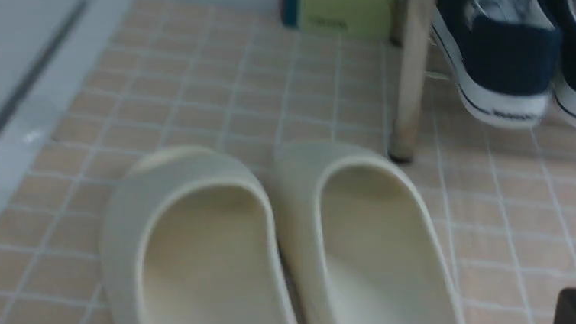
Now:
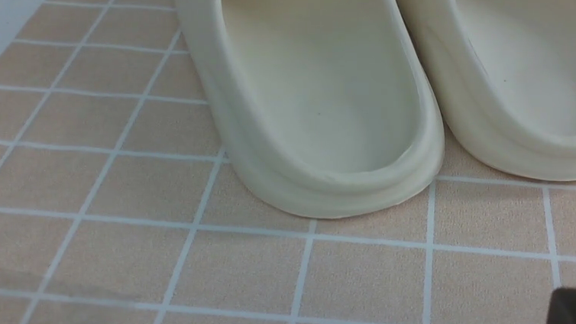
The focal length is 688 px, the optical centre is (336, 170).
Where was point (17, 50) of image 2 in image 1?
out of view
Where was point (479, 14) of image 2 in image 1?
[352, 287]
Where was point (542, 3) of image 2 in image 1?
[400, 278]
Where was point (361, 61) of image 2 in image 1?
out of view
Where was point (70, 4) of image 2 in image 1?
[6, 247]
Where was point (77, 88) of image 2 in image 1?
out of view
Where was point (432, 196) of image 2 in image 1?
out of view
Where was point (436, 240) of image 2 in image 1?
out of view
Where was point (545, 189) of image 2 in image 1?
out of view
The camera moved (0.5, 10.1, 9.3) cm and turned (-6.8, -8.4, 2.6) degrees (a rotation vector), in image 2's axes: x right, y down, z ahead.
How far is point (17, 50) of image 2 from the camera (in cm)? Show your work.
Same point in image 1: out of view, so can't triangulate
Estimated depth ≈ 37.6 cm
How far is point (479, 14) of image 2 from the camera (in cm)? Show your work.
Same point in image 1: (352, 287)
Lens distortion: small
Corrected for the turn = (352, 287) rotated by (6.8, 8.4, -2.6) degrees = (457, 202)
Shift in y = 202 − 14 = 188 px
Pixels from centre = 202 − 170 = 32 px
Depth = (focal length × move down − pixels from centre × move ahead) / shift = (688 × 10.1 − 32 × 9.3) / 188 = (6948.8 − 297.6) / 188 = 6651.2 / 188 = 35.4 cm
